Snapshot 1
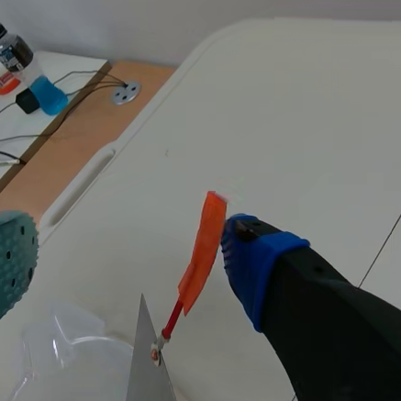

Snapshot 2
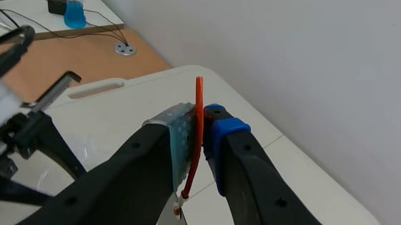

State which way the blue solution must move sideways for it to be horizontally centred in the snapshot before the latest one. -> right
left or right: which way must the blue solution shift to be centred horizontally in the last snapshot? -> right
